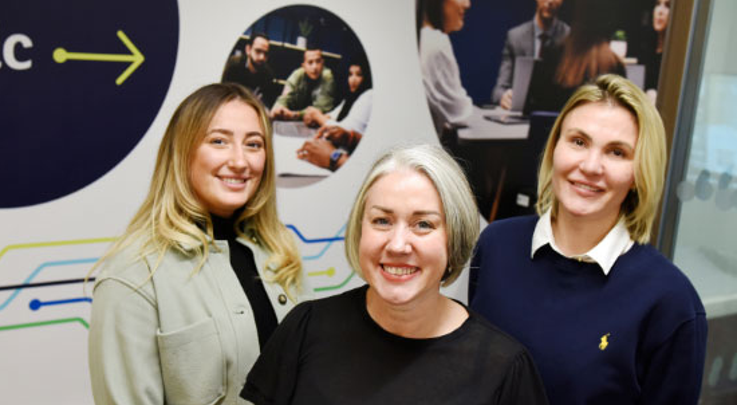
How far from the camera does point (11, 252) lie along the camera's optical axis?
9.66ft

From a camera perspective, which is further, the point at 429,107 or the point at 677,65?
the point at 429,107

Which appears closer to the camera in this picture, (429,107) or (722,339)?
(722,339)

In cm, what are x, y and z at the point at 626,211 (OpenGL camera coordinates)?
(57, -2, -163)

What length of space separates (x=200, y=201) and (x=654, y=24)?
155 inches

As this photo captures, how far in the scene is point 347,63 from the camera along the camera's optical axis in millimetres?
3670

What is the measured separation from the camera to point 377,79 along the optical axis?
12.4 ft

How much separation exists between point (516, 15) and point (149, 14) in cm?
214

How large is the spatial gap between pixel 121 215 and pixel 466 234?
226cm

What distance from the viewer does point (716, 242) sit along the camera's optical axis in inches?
93.4

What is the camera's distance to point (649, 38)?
4.67 m

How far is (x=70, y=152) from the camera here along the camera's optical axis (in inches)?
119

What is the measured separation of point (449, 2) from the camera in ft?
12.8

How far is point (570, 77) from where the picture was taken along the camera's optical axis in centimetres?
444

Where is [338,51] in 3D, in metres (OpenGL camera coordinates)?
(-0.16, 0.77, -3.63)

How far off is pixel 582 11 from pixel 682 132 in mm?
2243

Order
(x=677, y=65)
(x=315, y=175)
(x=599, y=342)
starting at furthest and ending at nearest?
(x=315, y=175)
(x=677, y=65)
(x=599, y=342)

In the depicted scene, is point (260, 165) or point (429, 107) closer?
point (260, 165)

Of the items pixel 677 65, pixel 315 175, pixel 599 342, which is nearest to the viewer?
pixel 599 342

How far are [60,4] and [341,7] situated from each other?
1347mm

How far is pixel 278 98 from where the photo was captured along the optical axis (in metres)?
3.52

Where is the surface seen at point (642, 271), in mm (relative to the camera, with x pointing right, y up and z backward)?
(570, -143, -1533)

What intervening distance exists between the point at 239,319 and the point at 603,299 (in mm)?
776
